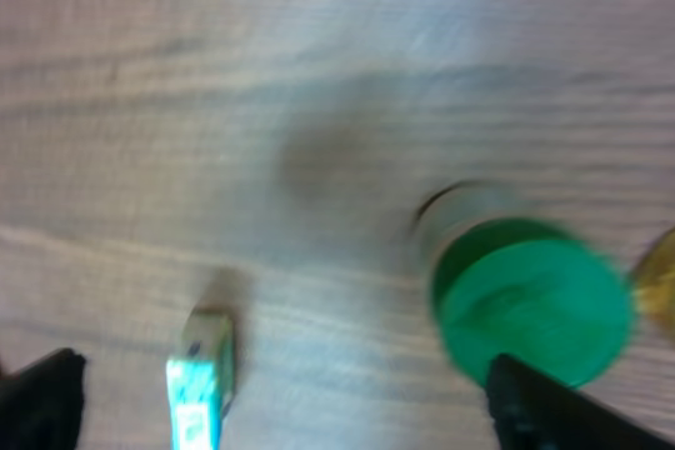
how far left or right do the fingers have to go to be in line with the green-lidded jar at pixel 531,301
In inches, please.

Close to 3 in right.

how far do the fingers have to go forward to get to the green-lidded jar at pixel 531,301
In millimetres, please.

Roughly 46 mm.

